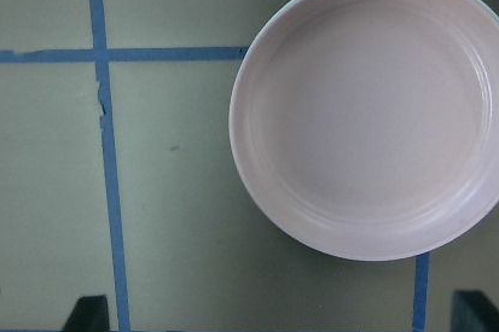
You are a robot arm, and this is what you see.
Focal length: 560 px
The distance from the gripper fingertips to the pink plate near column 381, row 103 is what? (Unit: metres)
Close to 0.259 m.
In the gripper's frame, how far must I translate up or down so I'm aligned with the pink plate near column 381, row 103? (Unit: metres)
Move the gripper 0.032 m up.
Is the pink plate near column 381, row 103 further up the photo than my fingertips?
Yes.
